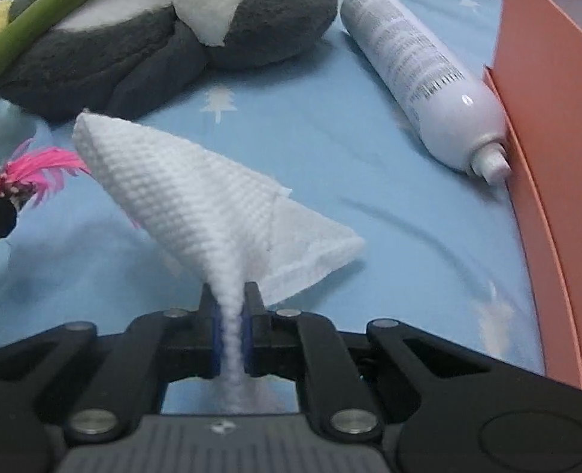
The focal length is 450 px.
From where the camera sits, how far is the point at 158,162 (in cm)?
13.5

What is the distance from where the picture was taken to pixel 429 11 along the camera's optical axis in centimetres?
42.9

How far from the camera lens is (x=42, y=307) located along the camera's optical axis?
0.663 feet

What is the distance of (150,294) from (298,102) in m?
0.18

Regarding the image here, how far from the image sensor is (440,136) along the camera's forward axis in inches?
10.20

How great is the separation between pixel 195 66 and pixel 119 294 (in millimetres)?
190

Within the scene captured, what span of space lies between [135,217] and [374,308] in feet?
0.40

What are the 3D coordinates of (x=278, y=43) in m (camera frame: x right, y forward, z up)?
(-0.007, 0.312, 0.144)

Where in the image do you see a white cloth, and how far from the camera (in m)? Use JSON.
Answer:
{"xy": [212, 199], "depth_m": 0.137}

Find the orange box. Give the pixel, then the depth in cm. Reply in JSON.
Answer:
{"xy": [578, 175], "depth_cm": 17.2}

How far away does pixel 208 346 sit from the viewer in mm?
95

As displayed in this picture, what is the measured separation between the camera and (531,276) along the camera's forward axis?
215mm

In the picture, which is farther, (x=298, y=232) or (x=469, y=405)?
(x=298, y=232)

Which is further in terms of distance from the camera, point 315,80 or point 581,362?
point 315,80

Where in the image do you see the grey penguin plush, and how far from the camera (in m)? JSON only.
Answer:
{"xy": [194, 32], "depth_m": 0.301}

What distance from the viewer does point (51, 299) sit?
0.676 feet

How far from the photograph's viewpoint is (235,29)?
0.970 feet

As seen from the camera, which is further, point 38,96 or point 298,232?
point 38,96

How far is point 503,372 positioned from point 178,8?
0.32 metres

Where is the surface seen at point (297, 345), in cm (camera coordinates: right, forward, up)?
(0.2, 9.4, -2.4)
